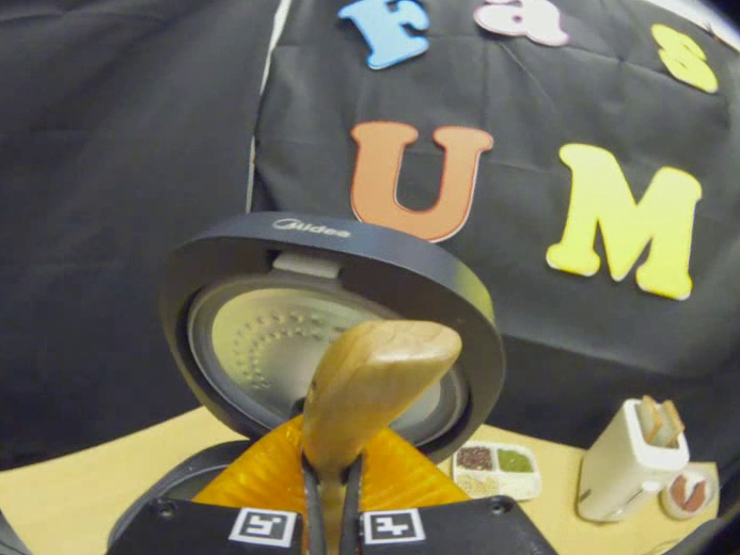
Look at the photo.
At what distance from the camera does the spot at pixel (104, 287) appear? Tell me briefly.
Roughly 0.692 m.
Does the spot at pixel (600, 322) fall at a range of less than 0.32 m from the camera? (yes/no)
no
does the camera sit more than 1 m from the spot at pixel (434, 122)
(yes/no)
no
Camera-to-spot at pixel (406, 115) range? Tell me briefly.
That's 0.715 m.
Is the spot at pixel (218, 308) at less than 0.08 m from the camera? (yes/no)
no
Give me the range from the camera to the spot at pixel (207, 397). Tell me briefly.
It's roughly 0.206 m from the lens.
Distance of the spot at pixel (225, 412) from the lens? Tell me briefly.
Close to 0.213 m.
